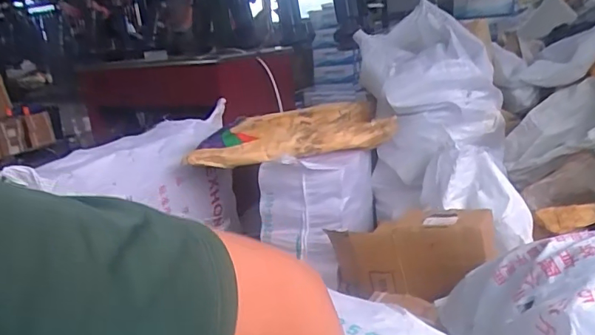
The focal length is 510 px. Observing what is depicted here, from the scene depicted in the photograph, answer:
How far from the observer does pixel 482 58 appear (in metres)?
1.653

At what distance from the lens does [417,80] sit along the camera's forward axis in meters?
1.590

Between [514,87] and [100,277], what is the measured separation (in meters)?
1.901

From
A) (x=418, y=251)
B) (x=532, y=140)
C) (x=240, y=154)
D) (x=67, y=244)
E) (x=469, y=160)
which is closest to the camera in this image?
(x=67, y=244)

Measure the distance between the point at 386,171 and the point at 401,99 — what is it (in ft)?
0.817

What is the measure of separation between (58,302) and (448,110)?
59.21 inches

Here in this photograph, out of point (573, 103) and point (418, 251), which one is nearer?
point (418, 251)

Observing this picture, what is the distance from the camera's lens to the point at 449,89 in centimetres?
156.2

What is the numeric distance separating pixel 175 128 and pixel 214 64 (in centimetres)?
33.6

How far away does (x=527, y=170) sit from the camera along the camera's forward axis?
1760mm

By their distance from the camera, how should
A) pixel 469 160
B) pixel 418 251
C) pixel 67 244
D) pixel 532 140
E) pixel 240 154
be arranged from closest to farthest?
pixel 67 244 → pixel 418 251 → pixel 469 160 → pixel 240 154 → pixel 532 140

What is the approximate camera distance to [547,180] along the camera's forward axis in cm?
162.4

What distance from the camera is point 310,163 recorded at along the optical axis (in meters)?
1.492

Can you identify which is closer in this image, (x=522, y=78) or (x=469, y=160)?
(x=469, y=160)

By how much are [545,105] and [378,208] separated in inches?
28.56

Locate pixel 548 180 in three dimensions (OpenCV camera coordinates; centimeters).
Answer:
(81.4, 4.3, 162.2)

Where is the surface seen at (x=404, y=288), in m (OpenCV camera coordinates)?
(0.290, 0.328, 1.343)

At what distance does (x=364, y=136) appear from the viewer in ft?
5.097

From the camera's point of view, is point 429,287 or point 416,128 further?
point 416,128

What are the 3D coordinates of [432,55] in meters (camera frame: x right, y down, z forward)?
(0.418, -0.343, 1.574)

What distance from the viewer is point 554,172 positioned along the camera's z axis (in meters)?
1.610

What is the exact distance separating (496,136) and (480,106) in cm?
14.1

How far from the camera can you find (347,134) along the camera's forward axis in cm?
155.6
